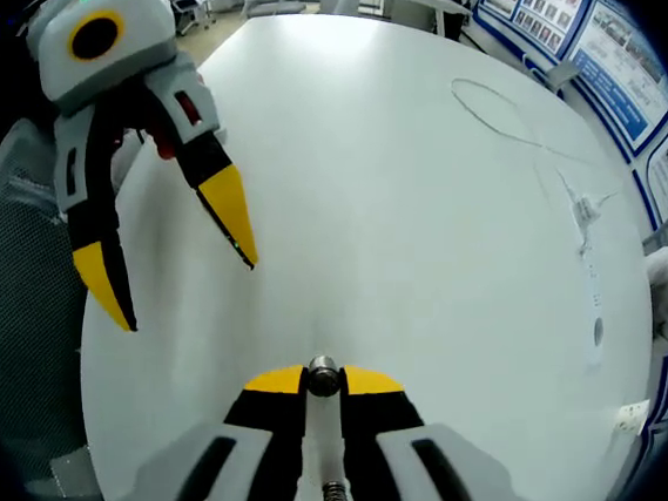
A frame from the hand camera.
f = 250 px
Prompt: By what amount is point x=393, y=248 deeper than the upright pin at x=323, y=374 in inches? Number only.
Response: 3.0

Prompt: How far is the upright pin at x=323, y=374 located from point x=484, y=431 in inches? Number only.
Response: 6.3

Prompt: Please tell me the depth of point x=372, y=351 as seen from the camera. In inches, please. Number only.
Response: 6.2

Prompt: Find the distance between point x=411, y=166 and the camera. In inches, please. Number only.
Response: 8.5

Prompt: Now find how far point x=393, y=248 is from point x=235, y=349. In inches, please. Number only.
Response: 5.4

